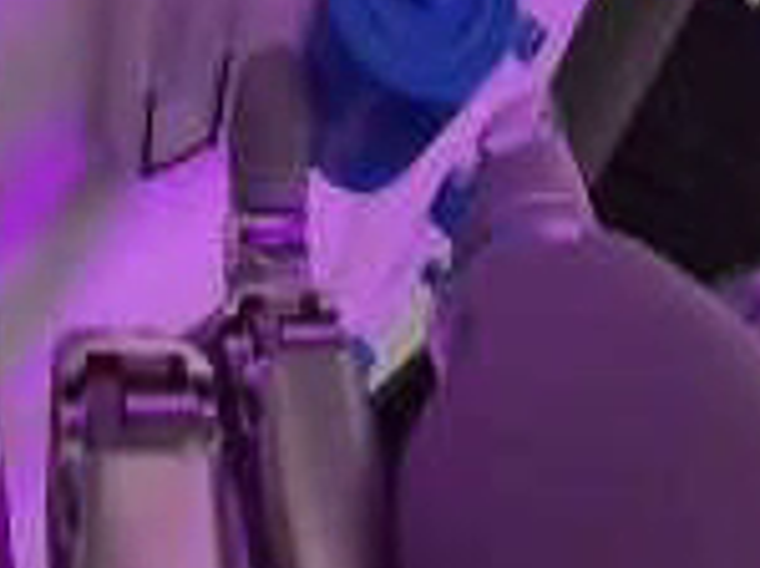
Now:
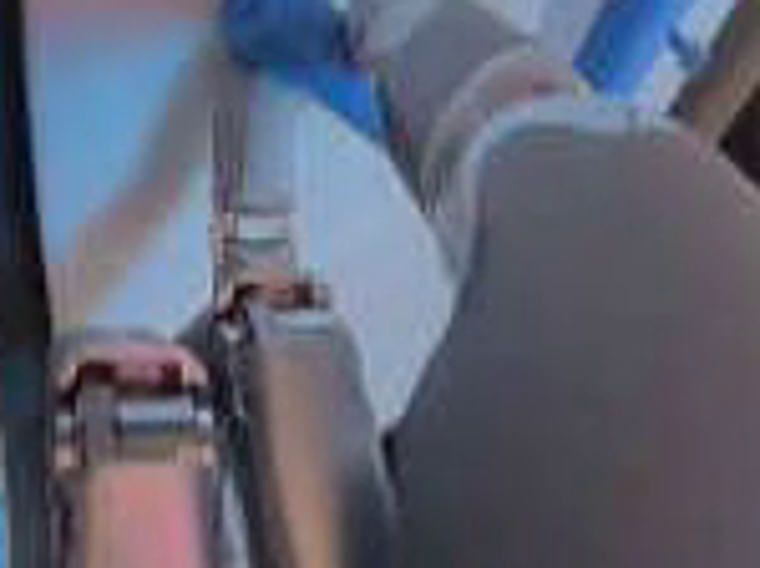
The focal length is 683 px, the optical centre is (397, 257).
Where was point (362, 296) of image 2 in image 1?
hidden
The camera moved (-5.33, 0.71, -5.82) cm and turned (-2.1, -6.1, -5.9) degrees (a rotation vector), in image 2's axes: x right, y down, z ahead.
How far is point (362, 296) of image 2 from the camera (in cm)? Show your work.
Same point in image 1: hidden, so can't triangulate
Estimated depth ~ 24.1 cm
